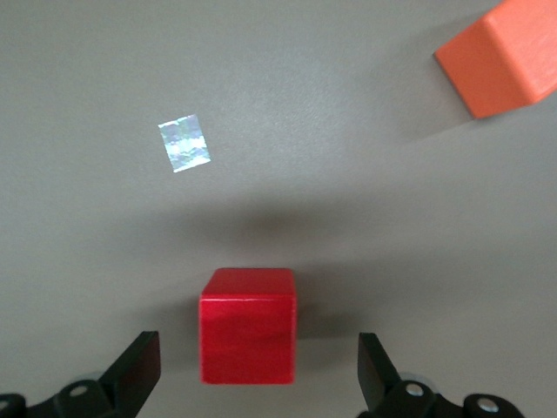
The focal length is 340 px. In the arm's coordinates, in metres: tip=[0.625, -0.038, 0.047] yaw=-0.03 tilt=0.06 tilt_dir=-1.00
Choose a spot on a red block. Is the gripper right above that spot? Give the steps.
Red block: at (246, 304)
Spot straight below the gripper: (260, 340)
Error right in the picture ≈ -0.006 m
Error up in the picture ≈ 0.020 m
Picture right, in the arm's axes = (cos(yaw), sin(yaw)) = (cos(-0.03), sin(-0.03)) = (1.000, -0.030)
Picture up, in the arm's axes = (-sin(yaw), cos(yaw)) = (0.030, 1.000)
Move = error right × picture right + error up × picture up = -0.006 × (1.000, -0.030) + 0.020 × (0.030, 1.000) = (-0.005, 0.020) m
Goal = tip + move = (0.625, -0.038) + (-0.005, 0.020) = (0.620, -0.018) m
Distance to move = √((-0.005)² + 0.020²) = 0.021 m
Lined up (within 0.02 m)? 0.021 ≥ 0.02, so no
